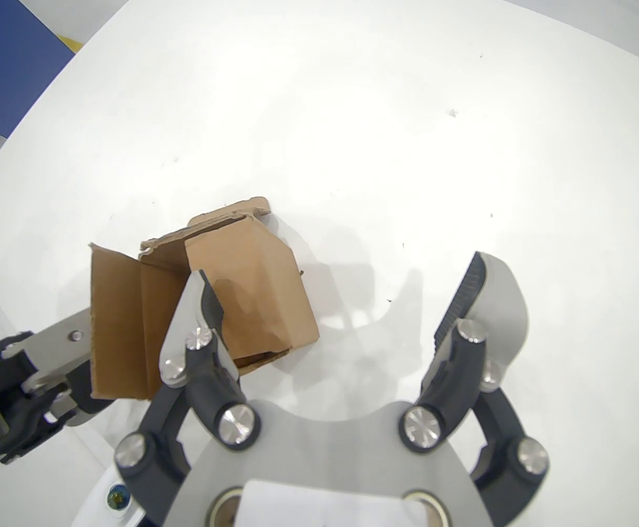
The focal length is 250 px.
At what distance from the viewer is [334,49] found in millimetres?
263

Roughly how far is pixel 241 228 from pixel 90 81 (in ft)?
1.288

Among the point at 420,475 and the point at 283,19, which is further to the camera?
the point at 283,19

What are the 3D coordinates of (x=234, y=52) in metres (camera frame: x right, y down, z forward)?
(-0.100, -0.252, 0.283)

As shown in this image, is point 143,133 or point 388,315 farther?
point 143,133

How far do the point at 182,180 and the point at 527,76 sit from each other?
1.173 ft

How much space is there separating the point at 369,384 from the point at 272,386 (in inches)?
2.94

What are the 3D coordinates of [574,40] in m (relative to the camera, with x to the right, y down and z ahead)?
(0.271, -0.236, 0.225)

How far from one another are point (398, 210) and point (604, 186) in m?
0.176

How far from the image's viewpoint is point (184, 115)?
271mm

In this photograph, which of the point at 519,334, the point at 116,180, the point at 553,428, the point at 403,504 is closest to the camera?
the point at 403,504

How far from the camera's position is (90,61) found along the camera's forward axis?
1.063 ft

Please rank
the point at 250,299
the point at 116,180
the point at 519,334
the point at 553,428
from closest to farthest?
the point at 519,334 → the point at 250,299 → the point at 553,428 → the point at 116,180

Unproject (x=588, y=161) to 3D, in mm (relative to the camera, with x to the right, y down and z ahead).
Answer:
(236, -89, 200)

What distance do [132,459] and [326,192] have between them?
20.8 centimetres

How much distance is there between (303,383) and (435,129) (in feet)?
0.815

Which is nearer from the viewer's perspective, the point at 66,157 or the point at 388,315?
the point at 388,315

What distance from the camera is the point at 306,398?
0.193 metres

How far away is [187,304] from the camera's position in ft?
0.319

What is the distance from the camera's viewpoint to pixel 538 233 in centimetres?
19.4

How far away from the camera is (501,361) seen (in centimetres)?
7.4

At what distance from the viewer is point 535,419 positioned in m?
0.169

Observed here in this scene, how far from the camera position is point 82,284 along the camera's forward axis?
24.3 centimetres
